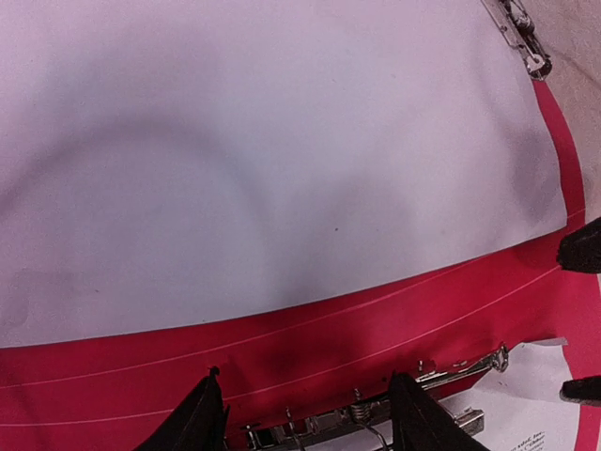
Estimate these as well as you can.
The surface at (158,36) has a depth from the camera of 11.2 centimeters.
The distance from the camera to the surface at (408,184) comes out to 11.5 centimeters.
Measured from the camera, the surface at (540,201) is 12.0 centimeters away.
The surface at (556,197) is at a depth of 12.2 centimeters.
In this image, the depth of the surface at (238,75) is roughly 11.3 centimeters.
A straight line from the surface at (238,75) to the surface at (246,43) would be 1.5 centimeters long.
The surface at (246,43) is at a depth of 11.5 centimeters.
